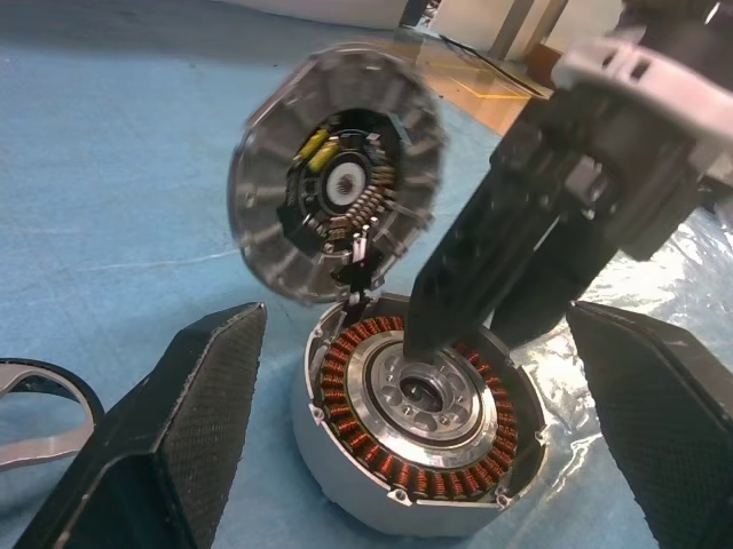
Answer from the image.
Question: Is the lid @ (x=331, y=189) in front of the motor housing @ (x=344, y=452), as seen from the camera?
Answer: nope

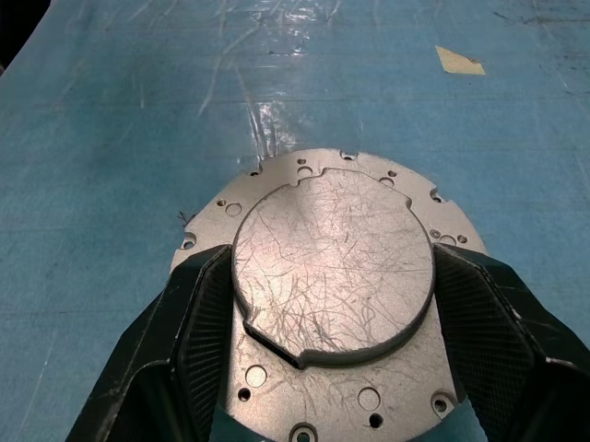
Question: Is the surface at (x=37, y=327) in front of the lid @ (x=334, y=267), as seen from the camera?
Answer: nope

